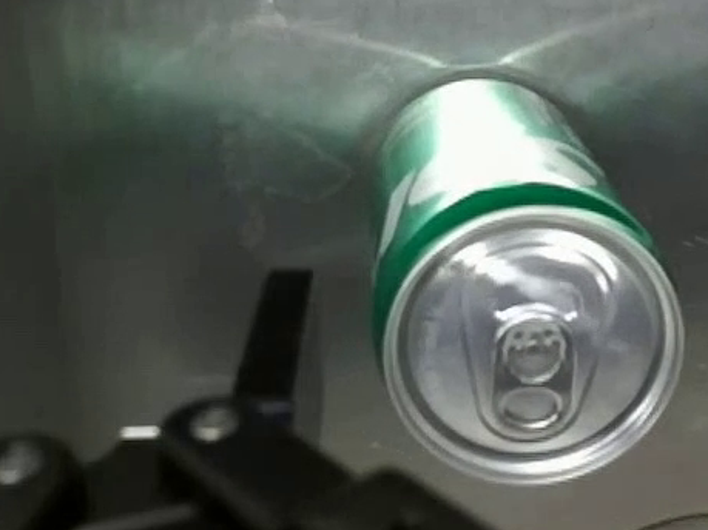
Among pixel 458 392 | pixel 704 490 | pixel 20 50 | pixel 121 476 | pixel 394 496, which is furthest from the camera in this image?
pixel 704 490

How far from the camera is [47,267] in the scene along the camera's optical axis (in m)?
0.292

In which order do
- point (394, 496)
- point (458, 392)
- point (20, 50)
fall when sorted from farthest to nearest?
point (20, 50) > point (458, 392) > point (394, 496)

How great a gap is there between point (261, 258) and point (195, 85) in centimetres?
5.0

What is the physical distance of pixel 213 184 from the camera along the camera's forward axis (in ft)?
0.980

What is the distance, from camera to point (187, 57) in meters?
0.287

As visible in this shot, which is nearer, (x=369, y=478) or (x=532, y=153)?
(x=369, y=478)

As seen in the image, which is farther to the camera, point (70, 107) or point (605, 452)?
point (70, 107)

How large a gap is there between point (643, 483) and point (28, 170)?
0.191m

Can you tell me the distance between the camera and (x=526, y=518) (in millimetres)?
333

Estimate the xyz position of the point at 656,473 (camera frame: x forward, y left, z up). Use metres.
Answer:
(0.327, -0.087, -0.060)

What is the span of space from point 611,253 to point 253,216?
12.5 cm

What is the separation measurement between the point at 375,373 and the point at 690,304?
8.9 cm

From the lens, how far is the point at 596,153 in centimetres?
29.5

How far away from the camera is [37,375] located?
27.9 centimetres

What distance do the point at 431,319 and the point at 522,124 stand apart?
6.4 centimetres

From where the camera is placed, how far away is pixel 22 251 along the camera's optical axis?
0.273 m

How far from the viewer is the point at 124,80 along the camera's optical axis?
289mm

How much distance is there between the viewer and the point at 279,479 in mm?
108

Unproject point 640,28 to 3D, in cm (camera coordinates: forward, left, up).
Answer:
(28.3, -7.3, 6.1)

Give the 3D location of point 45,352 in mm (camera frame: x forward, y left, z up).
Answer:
(287, 76, -21)

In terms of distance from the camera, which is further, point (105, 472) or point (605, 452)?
point (605, 452)

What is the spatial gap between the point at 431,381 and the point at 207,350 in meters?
0.119
